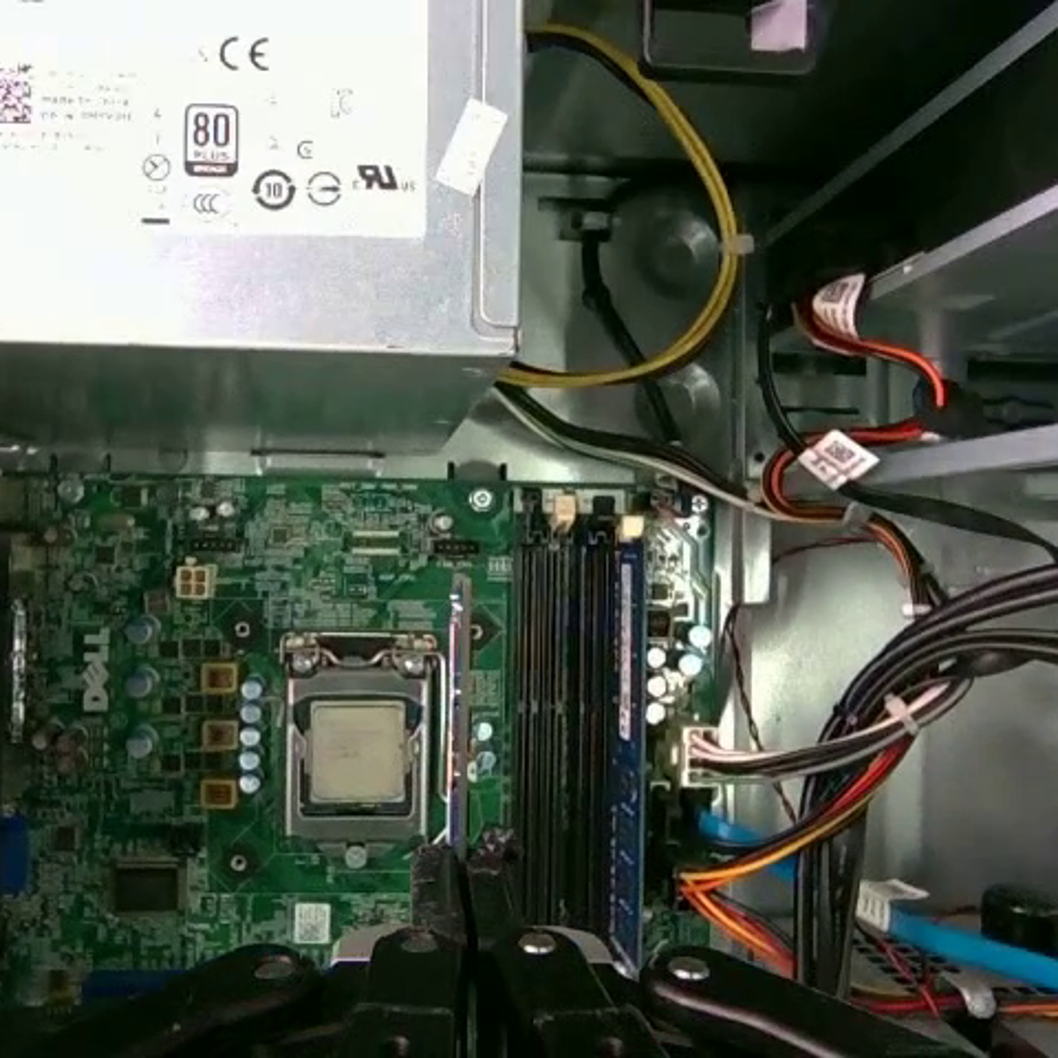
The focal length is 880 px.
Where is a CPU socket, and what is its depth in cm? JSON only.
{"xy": [362, 693], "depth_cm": 27.8}
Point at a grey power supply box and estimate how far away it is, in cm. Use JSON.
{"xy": [98, 225], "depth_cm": 14.1}
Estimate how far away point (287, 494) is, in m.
0.283
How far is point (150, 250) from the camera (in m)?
0.141
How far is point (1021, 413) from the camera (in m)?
0.300
